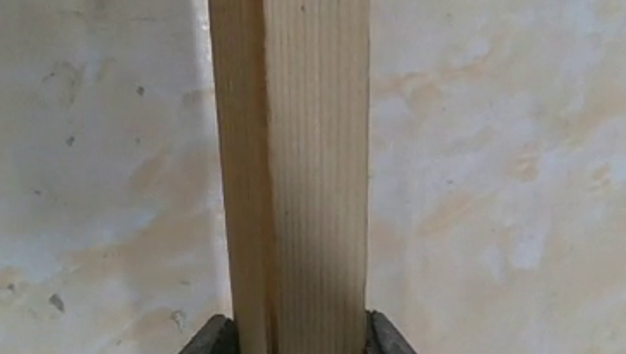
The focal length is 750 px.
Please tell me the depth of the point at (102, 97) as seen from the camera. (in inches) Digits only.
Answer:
6.2
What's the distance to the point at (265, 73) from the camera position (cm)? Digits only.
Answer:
10.3
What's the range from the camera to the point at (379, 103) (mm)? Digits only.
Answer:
184
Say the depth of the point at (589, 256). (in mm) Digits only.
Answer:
233
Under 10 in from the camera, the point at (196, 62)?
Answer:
Yes
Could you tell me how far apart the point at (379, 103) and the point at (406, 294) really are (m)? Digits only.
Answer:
0.058
